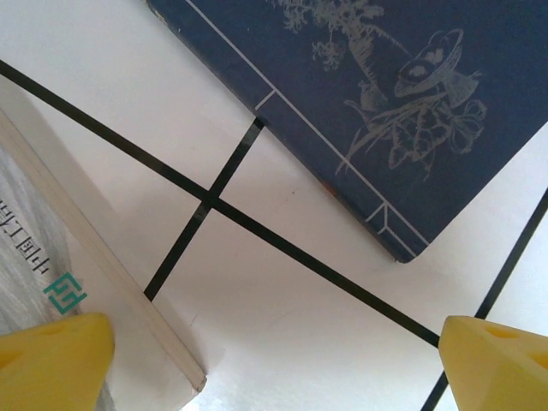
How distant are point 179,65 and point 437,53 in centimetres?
8.5

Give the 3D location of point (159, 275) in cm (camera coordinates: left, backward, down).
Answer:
(3.6, -10.9, 2.2)

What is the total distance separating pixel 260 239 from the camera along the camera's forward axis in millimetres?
112

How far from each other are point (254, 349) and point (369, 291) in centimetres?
4.3

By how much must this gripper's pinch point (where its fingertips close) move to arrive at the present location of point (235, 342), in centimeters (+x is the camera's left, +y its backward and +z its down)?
(1.4, -1.6, 1.0)

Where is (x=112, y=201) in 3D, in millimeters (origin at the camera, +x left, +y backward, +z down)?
(52, -109, -2)

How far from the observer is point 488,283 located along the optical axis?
11.6 cm

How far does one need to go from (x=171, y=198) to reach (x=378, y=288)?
0.075m

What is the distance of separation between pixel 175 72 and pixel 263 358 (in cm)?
9.8

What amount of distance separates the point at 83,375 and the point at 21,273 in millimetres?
46

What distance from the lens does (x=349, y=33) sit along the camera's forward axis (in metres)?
0.108

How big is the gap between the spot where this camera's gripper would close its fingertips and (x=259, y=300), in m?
0.018

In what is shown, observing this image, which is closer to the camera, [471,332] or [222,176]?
[471,332]

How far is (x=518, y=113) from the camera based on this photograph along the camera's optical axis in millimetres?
109

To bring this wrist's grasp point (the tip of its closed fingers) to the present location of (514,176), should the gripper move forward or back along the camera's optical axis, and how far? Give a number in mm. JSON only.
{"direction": "forward", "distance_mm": 24}

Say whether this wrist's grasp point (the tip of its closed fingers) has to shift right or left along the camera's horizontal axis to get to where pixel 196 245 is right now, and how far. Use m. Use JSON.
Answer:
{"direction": "left", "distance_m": 0.026}

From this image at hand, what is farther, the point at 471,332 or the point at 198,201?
the point at 198,201

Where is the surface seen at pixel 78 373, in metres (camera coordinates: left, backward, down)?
(0.046, -0.079, 0.039)

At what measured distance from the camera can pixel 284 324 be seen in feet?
0.364

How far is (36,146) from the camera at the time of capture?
0.354 ft

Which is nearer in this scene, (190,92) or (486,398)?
(486,398)

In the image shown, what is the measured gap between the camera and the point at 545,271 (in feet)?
0.385

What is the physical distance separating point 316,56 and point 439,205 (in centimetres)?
6.1

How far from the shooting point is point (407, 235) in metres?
0.106

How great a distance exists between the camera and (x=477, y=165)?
10.8 cm
